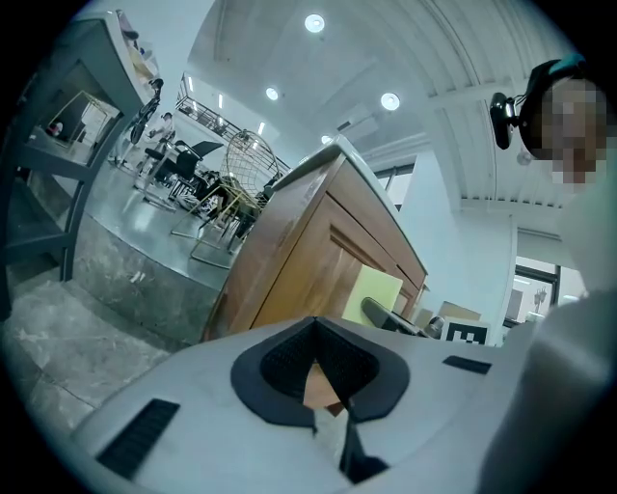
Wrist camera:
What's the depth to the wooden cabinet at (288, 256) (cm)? 19.6 cm
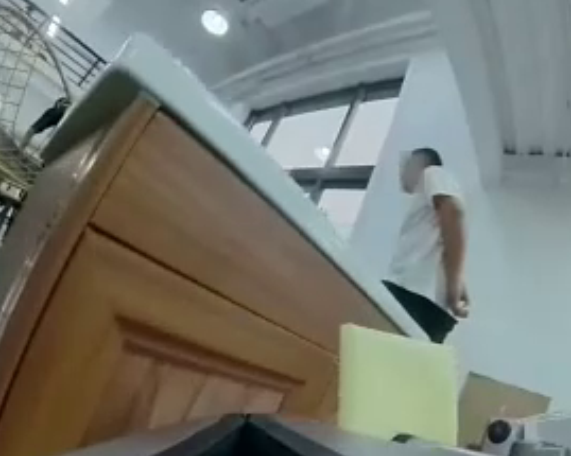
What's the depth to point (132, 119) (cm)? 14.7 cm
